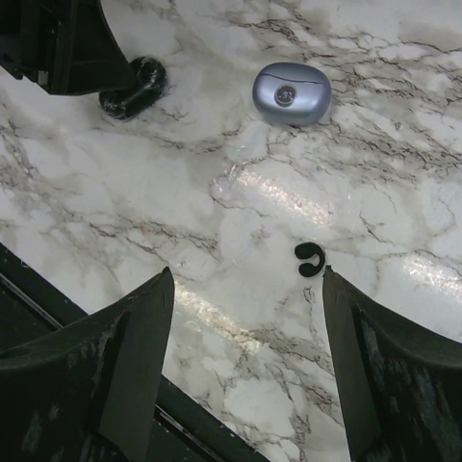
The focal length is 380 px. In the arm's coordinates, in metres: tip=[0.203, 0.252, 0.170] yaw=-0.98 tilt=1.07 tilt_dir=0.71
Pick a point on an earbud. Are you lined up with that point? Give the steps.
Earbud: pixel (305, 250)
Where the gripper would land if lowered straight down: (297, 292)
Error right in the picture ≈ 0.008 m
Error up in the picture ≈ 0.032 m
Picture right, in the arm's axes = (cos(yaw), sin(yaw)) = (cos(-0.98), sin(-0.98)) = (0.557, -0.830)
Picture up, in the arm's axes = (-sin(yaw), cos(yaw)) = (0.830, 0.557)
Move = error right × picture right + error up × picture up = 0.008 × (0.557, -0.830) + 0.032 × (0.830, 0.557) = (0.031, 0.011) m
Goal = tip + move = (0.203, 0.252) + (0.031, 0.011) = (0.234, 0.263) m
Length of the move = √(0.031² + 0.011²) = 0.033 m
Lined up (within 0.02 m)? 0.033 ≥ 0.02, so no
